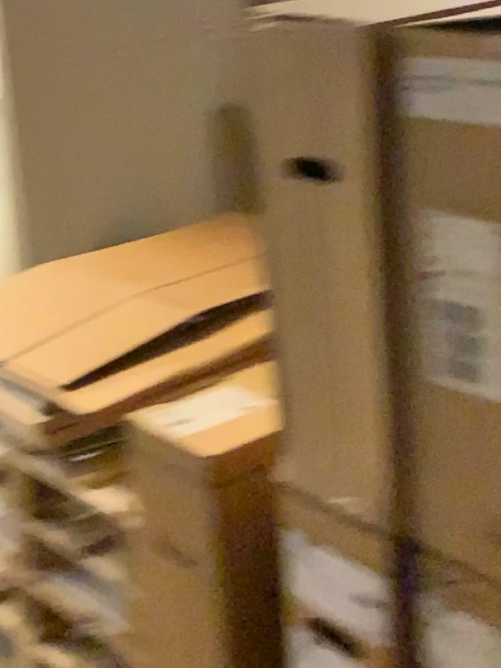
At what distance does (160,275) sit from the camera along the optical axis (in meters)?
2.73

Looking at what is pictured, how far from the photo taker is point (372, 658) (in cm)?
179

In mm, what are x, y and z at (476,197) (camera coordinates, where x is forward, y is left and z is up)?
(1422, -244, 149)

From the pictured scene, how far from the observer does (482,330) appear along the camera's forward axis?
1.46 metres

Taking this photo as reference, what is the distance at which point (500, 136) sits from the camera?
138cm

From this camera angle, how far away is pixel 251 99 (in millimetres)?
3470

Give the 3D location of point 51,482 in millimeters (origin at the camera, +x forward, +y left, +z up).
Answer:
(2549, 390, -290)

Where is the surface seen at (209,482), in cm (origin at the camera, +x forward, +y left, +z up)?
(190, 6, -21)

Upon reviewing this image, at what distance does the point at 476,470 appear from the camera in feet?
5.06

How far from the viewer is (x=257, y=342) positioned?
246 centimetres

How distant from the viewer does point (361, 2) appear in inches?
57.9

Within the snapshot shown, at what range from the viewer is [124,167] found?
135 inches
